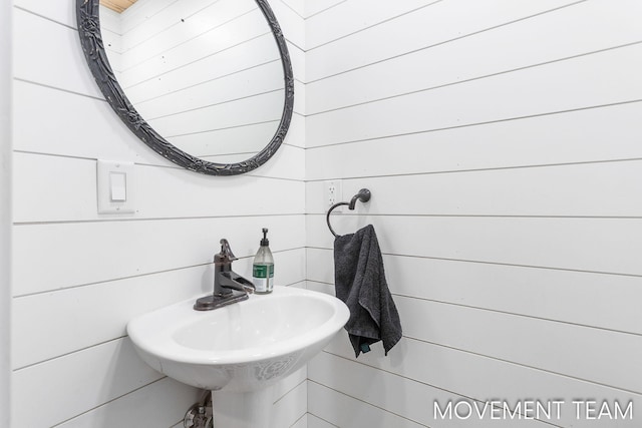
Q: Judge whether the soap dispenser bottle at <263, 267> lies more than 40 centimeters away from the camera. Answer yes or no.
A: yes
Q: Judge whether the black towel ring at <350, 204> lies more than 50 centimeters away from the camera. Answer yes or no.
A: yes
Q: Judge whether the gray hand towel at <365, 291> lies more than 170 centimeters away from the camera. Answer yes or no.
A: no
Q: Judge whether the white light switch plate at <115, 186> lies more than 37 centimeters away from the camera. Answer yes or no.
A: yes
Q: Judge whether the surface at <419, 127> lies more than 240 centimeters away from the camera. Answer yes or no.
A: no
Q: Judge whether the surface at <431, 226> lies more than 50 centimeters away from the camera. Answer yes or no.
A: yes
